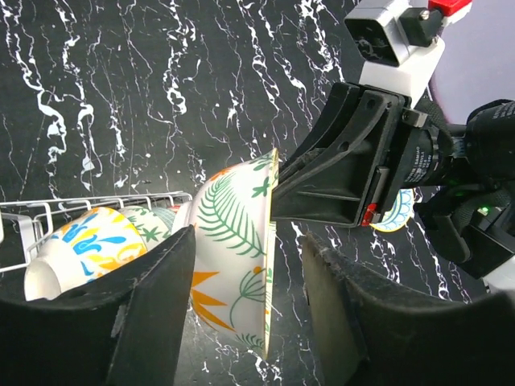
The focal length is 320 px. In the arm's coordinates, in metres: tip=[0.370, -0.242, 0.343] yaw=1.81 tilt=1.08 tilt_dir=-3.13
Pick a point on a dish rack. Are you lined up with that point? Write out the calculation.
Dish rack: at (35, 217)
Going straight down, the gripper lands at: (247, 235)
Offset right in the image ≈ -0.160 m
Offset up in the image ≈ 0.030 m
Image right, in the arm's axes = (cos(yaw), sin(yaw)) = (cos(1.81), sin(1.81)) = (-0.237, 0.972)
Image up, in the arm's axes = (-sin(yaw), cos(yaw)) = (-0.972, -0.237)
Move = offset right * image right + offset up * image up = -0.160 * (-0.237, 0.972) + 0.030 * (-0.972, -0.237) = (0.009, -0.163) m
Target = tip + move = (0.370, -0.242) + (0.009, -0.163) = (0.379, -0.405) m
Length of the move = sqrt(0.009^2 + (-0.163)^2) = 0.163 m
Lined up (within 0.02 m)? 0.163 >= 0.02, so no
